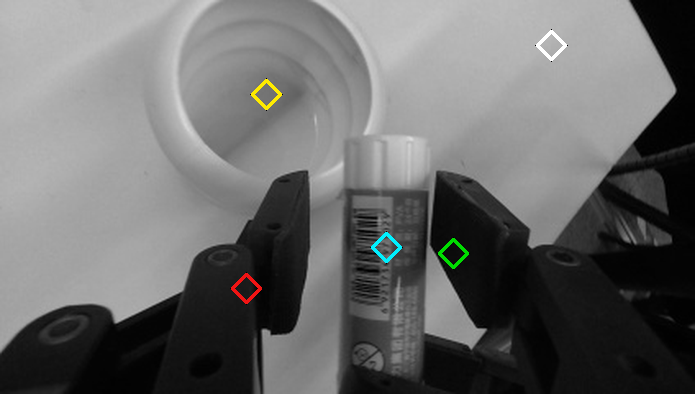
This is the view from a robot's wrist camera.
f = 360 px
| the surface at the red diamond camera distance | 0.063 meters |
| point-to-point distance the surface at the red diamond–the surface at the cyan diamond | 0.041 meters |
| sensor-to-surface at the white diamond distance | 0.334 meters |
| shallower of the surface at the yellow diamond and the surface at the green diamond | the surface at the green diamond |
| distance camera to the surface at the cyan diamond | 0.093 meters |
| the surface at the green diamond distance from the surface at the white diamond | 0.331 meters |
